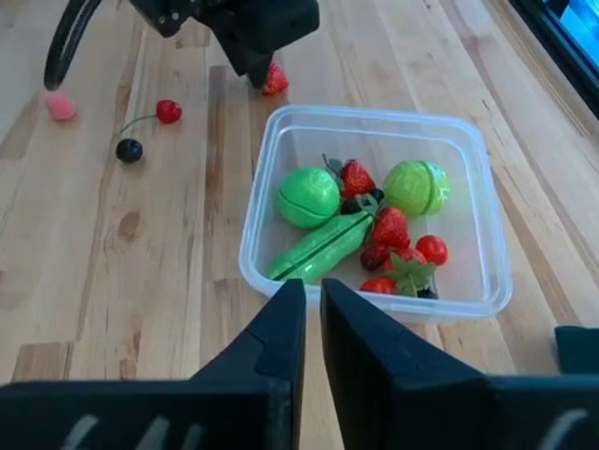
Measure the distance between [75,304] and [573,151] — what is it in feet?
1.658

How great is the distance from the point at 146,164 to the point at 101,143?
0.059 metres

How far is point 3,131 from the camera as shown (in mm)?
402

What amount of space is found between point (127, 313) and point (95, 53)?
0.354 metres

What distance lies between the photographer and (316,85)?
0.481 m

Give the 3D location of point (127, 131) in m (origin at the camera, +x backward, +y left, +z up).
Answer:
(-0.412, 0.179, 0.097)

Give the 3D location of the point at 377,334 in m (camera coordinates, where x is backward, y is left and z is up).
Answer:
(-0.075, -0.014, -0.020)

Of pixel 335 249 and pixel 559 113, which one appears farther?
pixel 559 113

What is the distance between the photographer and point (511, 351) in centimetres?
30.5

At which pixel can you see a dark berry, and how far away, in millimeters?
(130, 151), 381 millimeters

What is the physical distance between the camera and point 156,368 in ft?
0.924

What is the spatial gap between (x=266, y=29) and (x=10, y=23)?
42.7 cm

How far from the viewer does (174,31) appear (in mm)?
308

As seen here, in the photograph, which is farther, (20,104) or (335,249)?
(20,104)

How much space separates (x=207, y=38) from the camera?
0.510m

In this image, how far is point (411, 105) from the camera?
1.547ft

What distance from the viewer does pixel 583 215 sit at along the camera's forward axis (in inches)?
15.50

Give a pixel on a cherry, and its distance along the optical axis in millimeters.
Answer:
[167, 111], 414 millimeters

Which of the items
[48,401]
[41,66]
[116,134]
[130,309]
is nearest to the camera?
[48,401]
